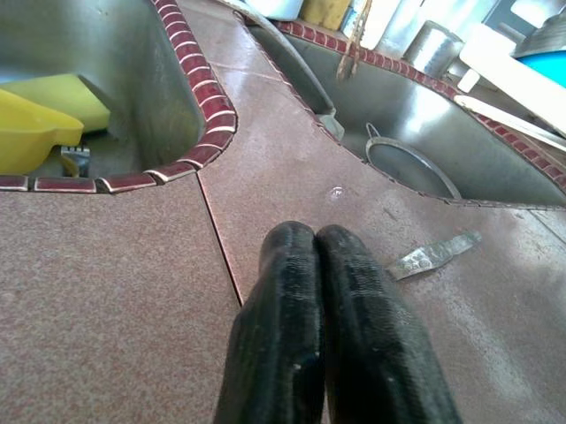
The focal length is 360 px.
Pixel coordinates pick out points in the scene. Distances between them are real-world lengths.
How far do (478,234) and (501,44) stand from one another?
0.552 metres

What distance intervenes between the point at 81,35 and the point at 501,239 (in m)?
0.418

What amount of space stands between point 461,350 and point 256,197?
10.4cm

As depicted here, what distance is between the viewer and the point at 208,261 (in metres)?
0.120

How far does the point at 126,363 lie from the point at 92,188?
6.5cm

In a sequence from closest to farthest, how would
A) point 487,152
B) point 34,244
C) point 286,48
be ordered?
point 34,244
point 286,48
point 487,152

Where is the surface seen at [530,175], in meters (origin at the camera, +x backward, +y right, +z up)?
(-0.497, 0.342, 0.049)

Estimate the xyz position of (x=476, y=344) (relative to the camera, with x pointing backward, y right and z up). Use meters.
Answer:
(-0.145, 0.078, -0.056)

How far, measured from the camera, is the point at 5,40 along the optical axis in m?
0.340

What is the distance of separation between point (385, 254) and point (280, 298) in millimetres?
111

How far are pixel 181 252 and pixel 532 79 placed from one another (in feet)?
1.900

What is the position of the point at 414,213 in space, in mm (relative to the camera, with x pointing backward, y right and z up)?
(-207, 74, -2)

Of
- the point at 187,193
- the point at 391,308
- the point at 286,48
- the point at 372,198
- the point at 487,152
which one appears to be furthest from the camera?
the point at 487,152

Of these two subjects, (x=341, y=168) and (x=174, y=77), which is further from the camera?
(x=174, y=77)

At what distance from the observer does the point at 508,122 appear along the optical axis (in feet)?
1.706

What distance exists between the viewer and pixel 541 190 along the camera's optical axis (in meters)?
0.481

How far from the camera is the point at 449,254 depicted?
188 mm

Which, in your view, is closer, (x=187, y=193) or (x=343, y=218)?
(x=187, y=193)

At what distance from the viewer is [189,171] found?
0.153 metres

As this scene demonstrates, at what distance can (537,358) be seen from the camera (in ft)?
0.511

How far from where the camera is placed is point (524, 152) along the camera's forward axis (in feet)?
1.677

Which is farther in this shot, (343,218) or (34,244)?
(343,218)

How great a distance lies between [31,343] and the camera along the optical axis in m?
0.082
